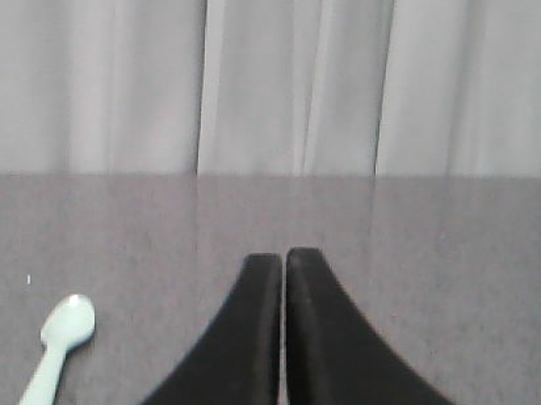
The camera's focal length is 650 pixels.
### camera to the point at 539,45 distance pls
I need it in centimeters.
83.0 cm.

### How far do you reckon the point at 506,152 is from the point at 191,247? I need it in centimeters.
48.7 cm.

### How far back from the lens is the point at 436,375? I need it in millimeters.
430 mm.

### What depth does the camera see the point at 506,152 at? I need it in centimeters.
87.1 cm.

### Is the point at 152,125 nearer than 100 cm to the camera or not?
Yes.

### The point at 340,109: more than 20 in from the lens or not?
Yes.

